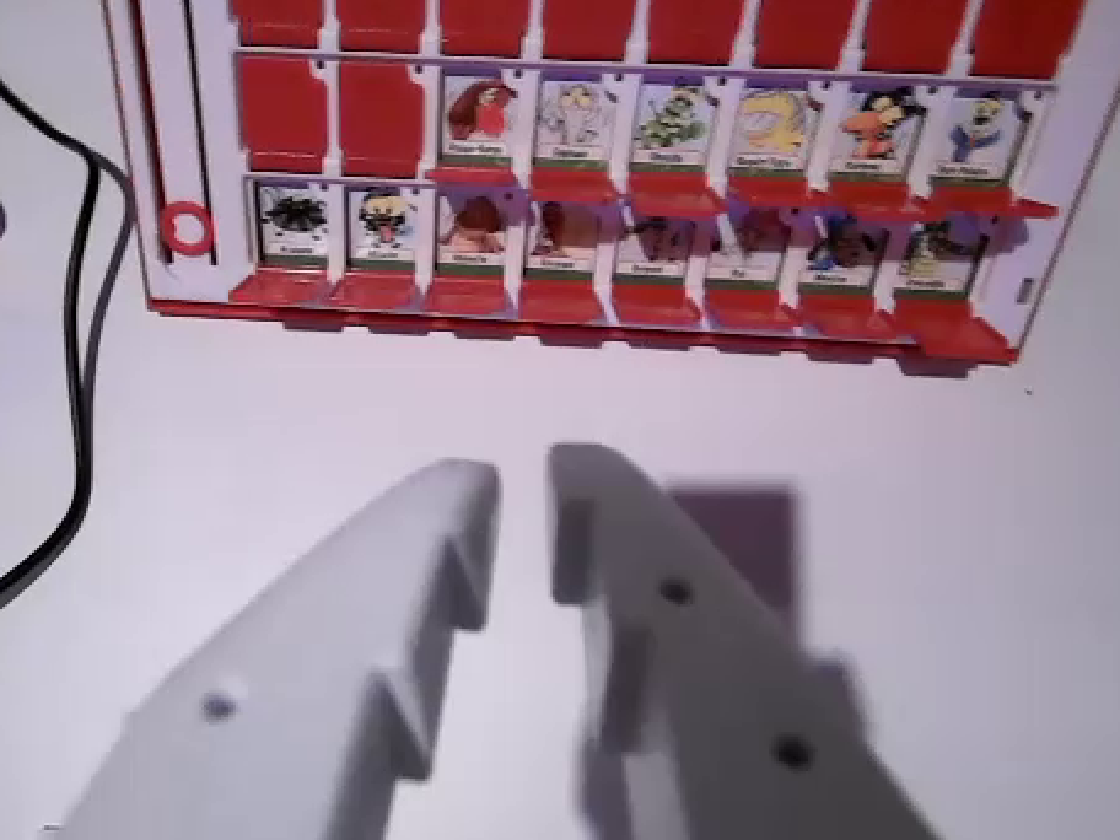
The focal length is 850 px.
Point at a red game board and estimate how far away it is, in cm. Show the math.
Location: (126, 65)
Edge pixels: (119, 92), (1118, 92)
Apparent size = 1118 - 119 = 999 px
Real size ≈ 30.6 cm
Depth = focal length * real size / apparent size = 850 * 30.6 / 999 = 26.0 cm
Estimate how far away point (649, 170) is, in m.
0.280
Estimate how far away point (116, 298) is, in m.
0.322
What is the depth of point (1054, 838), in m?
0.257
